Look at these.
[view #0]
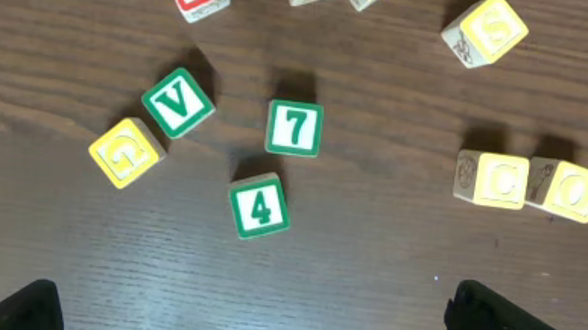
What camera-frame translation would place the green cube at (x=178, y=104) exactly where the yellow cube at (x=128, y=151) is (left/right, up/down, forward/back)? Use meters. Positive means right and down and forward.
-0.029, 0.027, 0.000
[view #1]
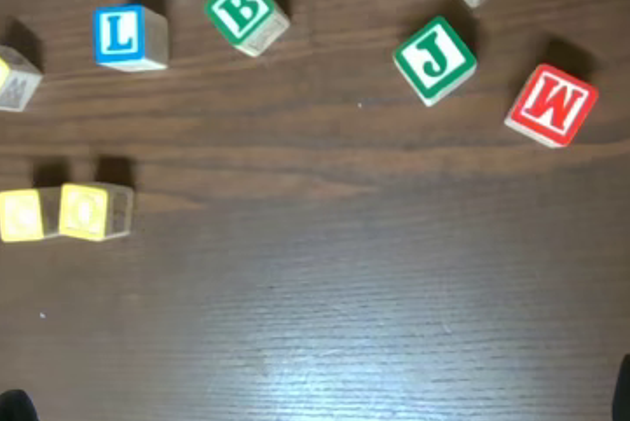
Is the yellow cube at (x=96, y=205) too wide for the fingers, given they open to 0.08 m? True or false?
False.
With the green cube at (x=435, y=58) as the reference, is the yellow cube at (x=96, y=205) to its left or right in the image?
left
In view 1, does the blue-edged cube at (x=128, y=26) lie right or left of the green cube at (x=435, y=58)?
left
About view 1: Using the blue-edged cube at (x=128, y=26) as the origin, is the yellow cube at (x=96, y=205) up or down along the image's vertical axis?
down
